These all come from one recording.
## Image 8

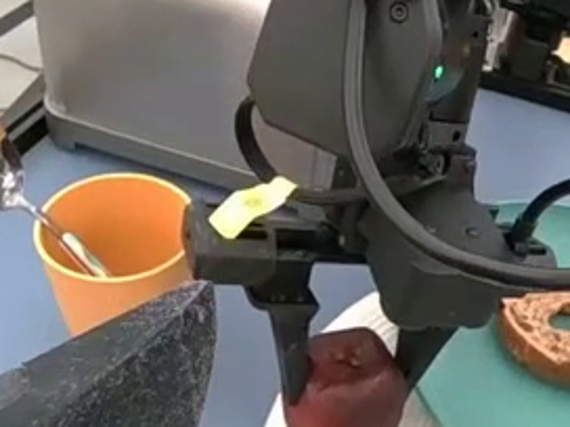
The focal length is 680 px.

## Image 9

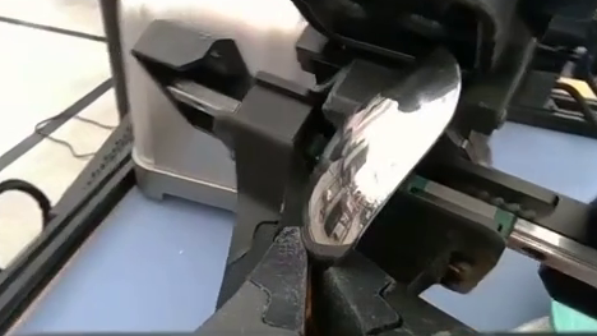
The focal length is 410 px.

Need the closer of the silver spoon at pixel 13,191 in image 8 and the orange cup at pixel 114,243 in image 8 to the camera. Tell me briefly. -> Pretty sure it's the silver spoon.
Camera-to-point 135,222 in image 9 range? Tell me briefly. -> Its depth is about 312 millimeters.
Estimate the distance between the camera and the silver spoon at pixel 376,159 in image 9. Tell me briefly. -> Estimated at 90 millimeters.
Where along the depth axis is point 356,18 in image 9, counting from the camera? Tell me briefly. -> Roughly 105 millimeters.
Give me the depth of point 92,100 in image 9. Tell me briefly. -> About 2031 millimeters.
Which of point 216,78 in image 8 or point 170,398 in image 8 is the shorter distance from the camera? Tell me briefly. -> Point 170,398 in image 8, by the look of it.
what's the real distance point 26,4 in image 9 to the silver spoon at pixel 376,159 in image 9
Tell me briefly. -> roughly 3698 millimeters
